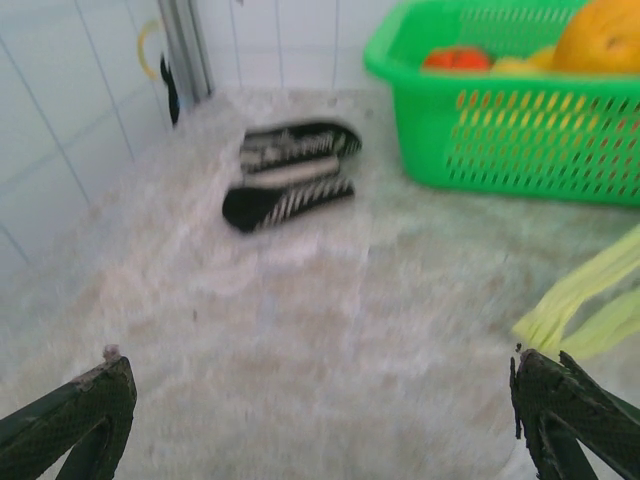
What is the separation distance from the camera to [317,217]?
28.8 cm

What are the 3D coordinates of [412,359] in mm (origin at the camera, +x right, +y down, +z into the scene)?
(47, 59, 195)

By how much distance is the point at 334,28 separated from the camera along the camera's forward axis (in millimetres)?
478

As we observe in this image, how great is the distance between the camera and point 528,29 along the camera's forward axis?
1.282 ft

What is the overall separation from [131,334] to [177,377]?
0.043m

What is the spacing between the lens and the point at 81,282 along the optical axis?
250mm

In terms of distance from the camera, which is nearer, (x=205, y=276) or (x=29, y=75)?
(x=205, y=276)

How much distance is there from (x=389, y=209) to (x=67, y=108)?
30.6 cm

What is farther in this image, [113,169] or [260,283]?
[113,169]

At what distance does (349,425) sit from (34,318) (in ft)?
0.635

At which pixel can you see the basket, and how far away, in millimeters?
(520, 131), 242 millimeters

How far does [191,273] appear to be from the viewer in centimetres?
25.0

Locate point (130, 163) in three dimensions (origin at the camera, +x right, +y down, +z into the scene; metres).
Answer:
(-0.215, -0.089, 0.444)

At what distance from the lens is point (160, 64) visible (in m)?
0.486

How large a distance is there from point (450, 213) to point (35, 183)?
13.42 inches

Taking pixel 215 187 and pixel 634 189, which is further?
pixel 215 187

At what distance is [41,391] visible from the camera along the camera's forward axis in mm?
192

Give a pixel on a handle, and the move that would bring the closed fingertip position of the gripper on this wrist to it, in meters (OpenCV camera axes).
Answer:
(583,284), offset (0.119, -0.014, 0.080)

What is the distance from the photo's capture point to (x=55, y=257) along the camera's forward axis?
27.0cm
